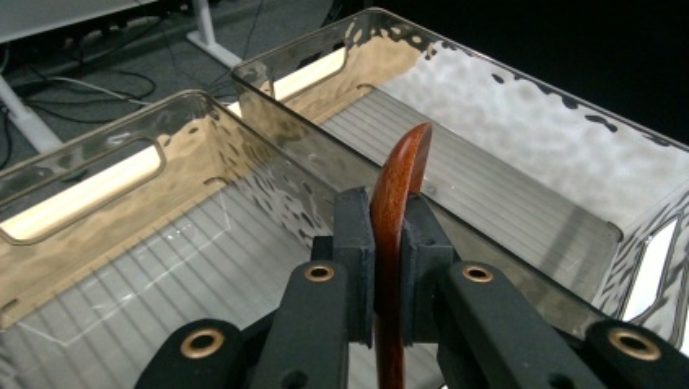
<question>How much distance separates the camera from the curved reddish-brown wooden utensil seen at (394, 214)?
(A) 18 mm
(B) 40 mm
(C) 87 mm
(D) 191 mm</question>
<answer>(C) 87 mm</answer>
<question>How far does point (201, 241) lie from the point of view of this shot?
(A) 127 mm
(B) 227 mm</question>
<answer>(B) 227 mm</answer>
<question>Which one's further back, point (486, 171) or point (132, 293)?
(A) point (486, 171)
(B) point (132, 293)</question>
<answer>(A) point (486, 171)</answer>
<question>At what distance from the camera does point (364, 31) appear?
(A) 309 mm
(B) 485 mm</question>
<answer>(A) 309 mm</answer>
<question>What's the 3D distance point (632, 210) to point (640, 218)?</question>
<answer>8 mm</answer>
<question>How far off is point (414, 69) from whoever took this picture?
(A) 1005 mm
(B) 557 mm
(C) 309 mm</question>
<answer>(C) 309 mm</answer>
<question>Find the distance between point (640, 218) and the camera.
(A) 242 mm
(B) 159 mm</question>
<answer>(A) 242 mm</answer>
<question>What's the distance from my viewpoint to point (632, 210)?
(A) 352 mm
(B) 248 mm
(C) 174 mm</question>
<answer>(B) 248 mm</answer>
